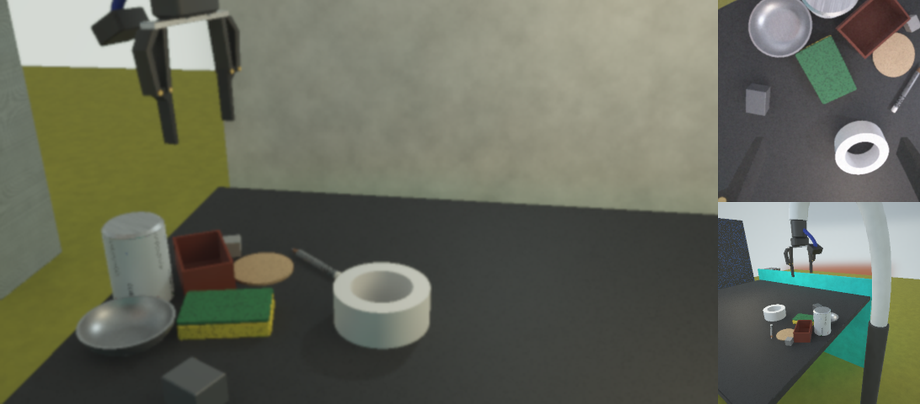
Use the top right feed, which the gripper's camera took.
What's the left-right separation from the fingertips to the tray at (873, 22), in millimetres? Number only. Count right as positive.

87

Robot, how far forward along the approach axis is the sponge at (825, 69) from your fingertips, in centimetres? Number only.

21.6

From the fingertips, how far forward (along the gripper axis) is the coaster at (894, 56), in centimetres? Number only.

23.4

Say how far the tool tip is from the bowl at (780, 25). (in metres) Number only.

0.263

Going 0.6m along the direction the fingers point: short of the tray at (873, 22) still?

No

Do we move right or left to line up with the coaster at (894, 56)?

right

